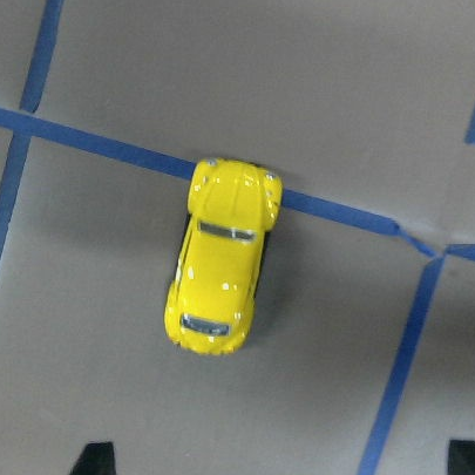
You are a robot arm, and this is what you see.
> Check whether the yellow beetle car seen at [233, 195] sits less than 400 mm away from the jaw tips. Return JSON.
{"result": true}
